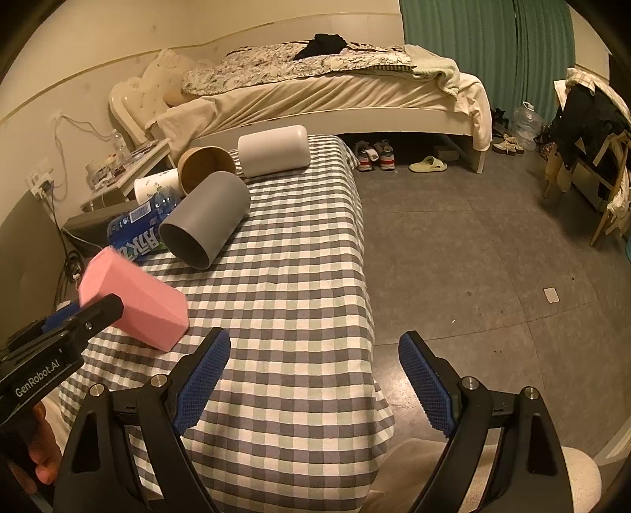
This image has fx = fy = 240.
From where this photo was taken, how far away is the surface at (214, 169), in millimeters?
355 millimeters
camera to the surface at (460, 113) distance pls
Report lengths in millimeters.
914 millimeters
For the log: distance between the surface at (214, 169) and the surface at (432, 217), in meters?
0.939 meters
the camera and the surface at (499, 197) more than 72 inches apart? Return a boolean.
false
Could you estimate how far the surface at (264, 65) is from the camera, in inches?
47.4 inches
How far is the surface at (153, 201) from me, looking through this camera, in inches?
9.8 inches
